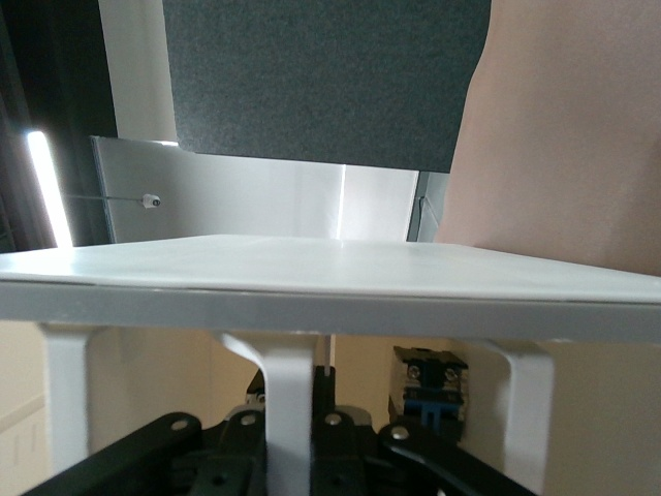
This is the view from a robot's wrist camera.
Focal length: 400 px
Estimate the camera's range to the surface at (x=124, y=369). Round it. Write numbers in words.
Thirteen centimetres
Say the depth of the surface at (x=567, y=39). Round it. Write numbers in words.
Twenty-eight centimetres
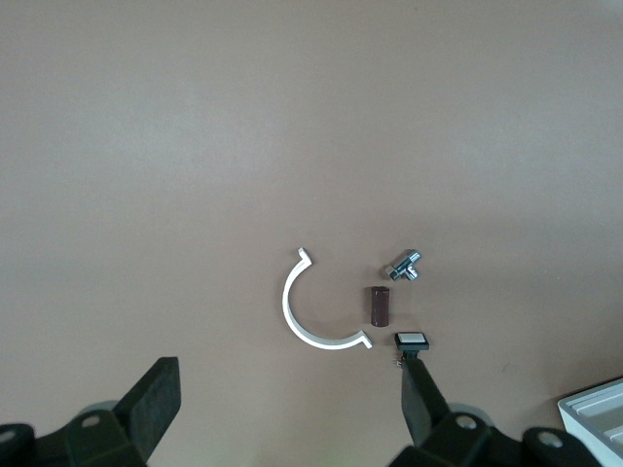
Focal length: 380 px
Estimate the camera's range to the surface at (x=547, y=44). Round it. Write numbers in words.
Fifty-seven centimetres
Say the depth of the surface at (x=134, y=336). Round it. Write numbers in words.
Sixty-four centimetres
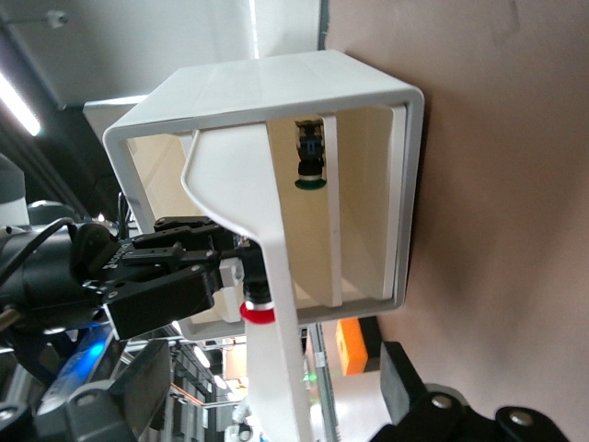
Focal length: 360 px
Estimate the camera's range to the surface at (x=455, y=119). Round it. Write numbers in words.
Twenty-nine centimetres
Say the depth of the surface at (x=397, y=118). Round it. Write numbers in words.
Thirty-four centimetres
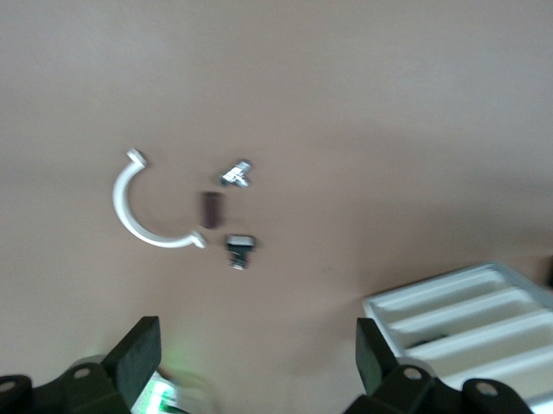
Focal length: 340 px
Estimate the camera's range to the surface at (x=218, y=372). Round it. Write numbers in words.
Seventy-three centimetres
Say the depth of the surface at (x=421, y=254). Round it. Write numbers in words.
Sixty-seven centimetres
